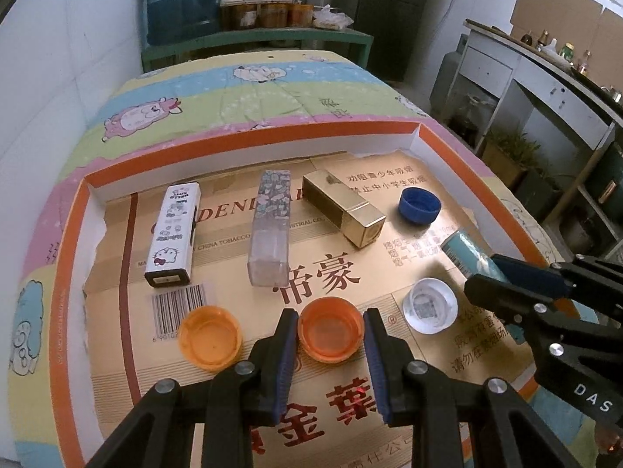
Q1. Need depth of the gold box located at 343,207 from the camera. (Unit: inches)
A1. approx. 6.2 in

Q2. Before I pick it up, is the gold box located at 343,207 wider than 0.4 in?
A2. yes

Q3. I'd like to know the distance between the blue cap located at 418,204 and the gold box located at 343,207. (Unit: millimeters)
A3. approx. 64 mm

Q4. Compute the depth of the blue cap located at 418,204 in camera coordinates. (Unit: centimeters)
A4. approx. 18.7 cm

